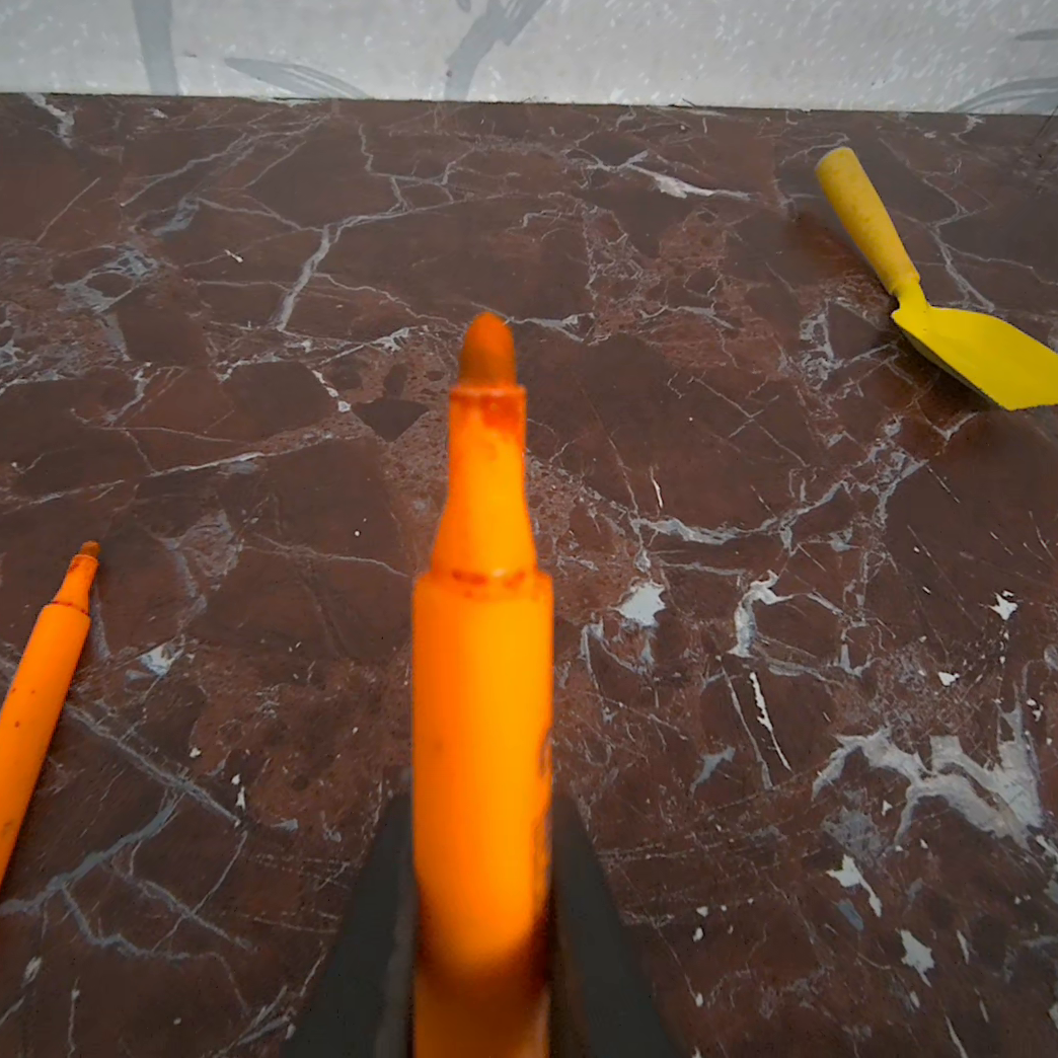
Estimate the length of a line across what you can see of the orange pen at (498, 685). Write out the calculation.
Actual span ~ 1.4 cm
Endpoints: (413, 685), (552, 686)
Span in pixels = sqrt((552 - 413)**2 + (686 - 685)**2) = 139 px
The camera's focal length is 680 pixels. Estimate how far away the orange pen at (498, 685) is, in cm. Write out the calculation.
Distance = focal length * actual span / span in pixels = 680 * 1.4 / 139 = 6.8 cm
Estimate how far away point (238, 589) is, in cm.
24.4
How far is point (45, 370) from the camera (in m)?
0.29
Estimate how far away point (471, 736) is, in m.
0.07
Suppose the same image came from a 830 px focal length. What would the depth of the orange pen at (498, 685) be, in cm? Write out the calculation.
Distance = focal length * actual span / span in pixels = 830 * 1.4 / 139 = 8.4 cm
